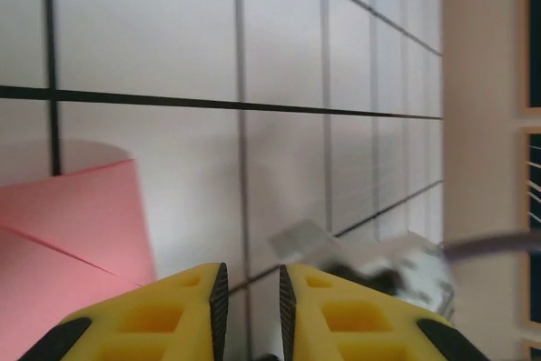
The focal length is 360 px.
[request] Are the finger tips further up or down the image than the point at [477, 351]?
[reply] Up.
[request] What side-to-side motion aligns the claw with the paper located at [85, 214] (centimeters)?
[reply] 6.2 centimeters to the left.
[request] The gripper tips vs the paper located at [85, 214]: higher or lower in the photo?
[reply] Lower.
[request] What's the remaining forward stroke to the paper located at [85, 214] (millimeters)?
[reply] 39 millimeters.
